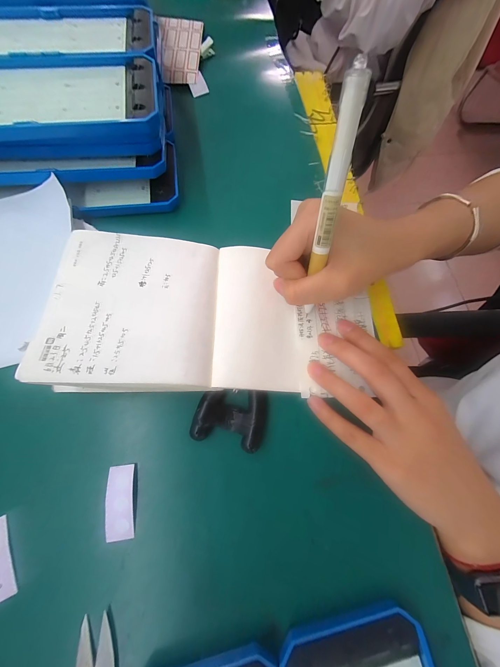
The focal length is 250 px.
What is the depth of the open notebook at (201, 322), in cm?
19.0
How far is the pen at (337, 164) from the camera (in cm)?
15.6
